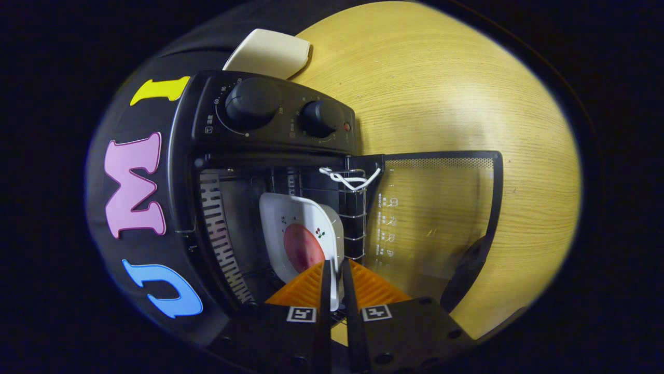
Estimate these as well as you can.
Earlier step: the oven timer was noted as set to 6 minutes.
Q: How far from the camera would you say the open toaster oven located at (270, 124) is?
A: 0.087 m
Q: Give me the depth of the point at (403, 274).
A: 0.149 m
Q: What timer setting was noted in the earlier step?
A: The timer was noted as set to 6 minutes.
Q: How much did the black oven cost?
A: Can't tell from the photo.
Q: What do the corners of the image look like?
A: The corners are black, outside the rounded fisheye view.
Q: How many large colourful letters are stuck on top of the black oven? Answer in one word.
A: Three
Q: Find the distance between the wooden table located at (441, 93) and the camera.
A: 0.098 m
